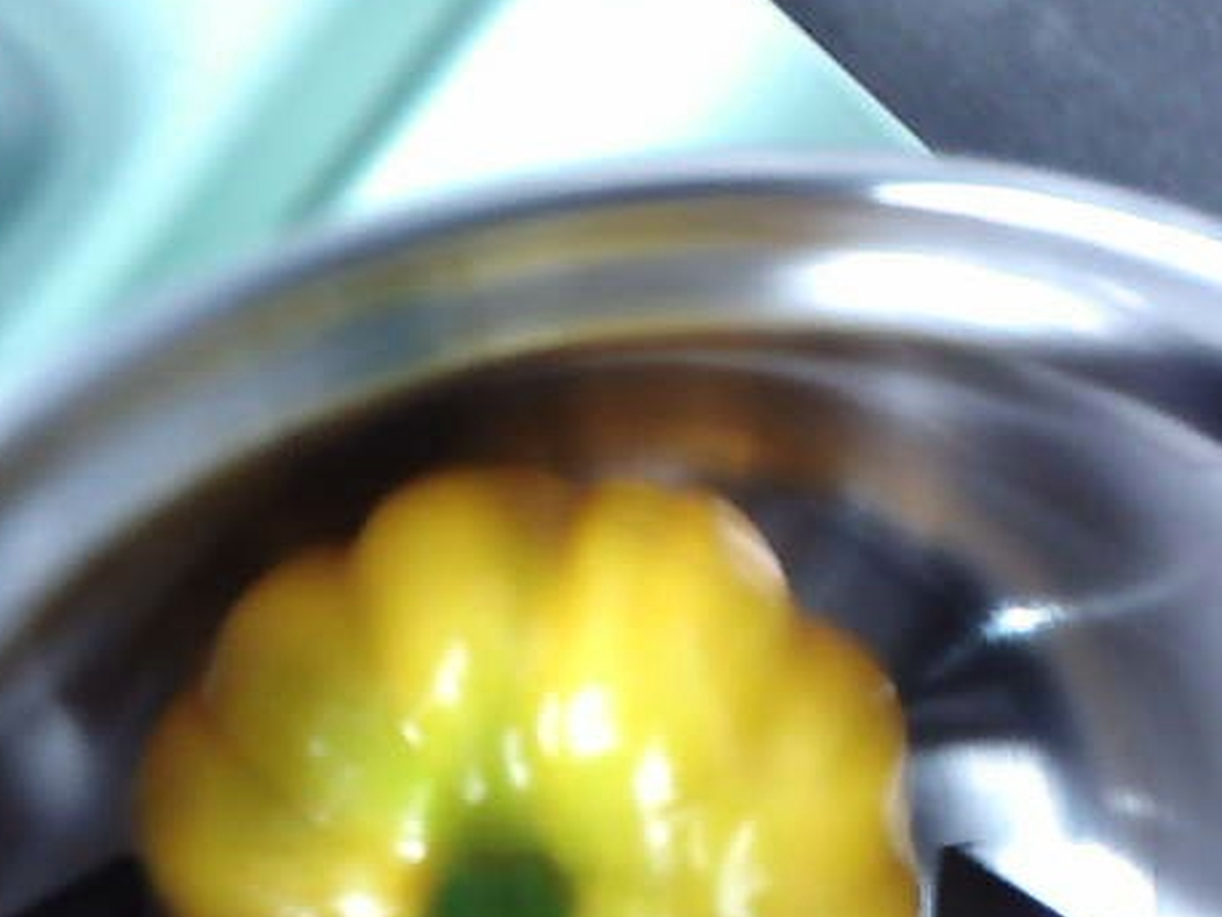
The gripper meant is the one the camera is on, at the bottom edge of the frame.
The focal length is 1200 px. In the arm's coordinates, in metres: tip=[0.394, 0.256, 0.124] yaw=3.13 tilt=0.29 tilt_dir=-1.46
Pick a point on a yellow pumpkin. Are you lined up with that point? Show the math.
Yellow pumpkin: pixel (533, 848)
Spot straight below the gripper: (547, 892)
Offset right in the picture ~ -0.001 m
Offset up in the picture ~ 0.011 m
Picture right, in the arm's axes = (cos(yaw), sin(yaw)) = (cos(3.13), sin(3.13)) = (-1.000, 0.012)
Picture up, in the arm's axes = (-sin(yaw), cos(yaw)) = (-0.012, -1.000)
Move = offset right * picture right + offset up * picture up = -0.001 * (-1.000, 0.012) + 0.011 * (-0.012, -1.000) = (0.001, -0.011) m
Goal = tip + move = (0.394, 0.256) + (0.001, -0.011) = (0.395, 0.245) m
Length of the move = sqrt(0.001**2 + (-0.011)**2) = 0.011 m
Lined up (within 0.02 m)? 0.011 < 0.02, so yes
